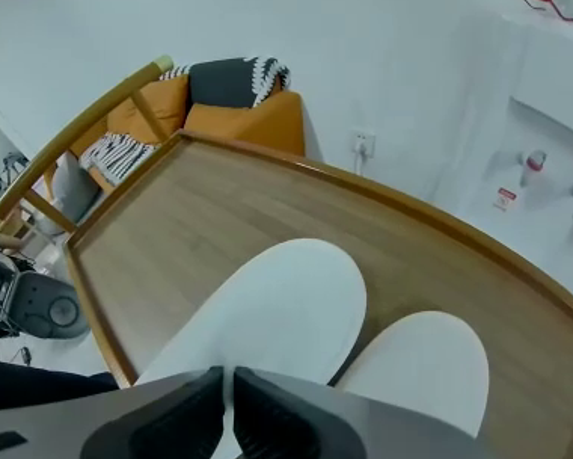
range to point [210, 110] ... 35.0 in.
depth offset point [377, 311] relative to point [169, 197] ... -4.8 in.
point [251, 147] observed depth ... 12.0 in.
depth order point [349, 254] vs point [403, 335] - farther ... Point [349, 254].
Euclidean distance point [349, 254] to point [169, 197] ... 9.6 in.
